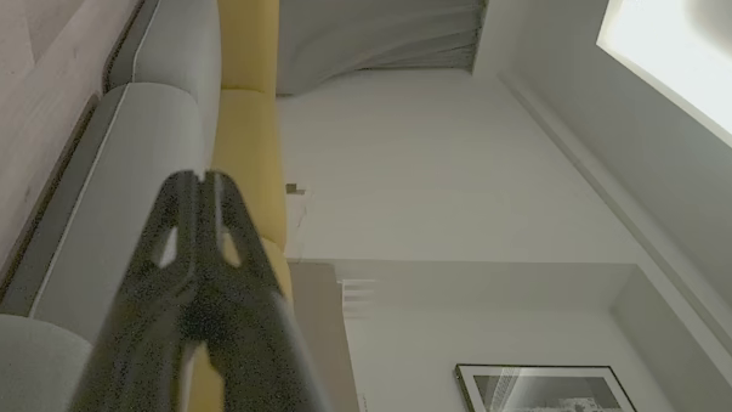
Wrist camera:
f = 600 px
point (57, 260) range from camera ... 3.6 ft
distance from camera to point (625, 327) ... 10.1 ft
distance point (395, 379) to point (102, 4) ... 6.0 ft
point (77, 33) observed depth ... 5.1 ft
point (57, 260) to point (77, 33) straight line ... 2.6 ft
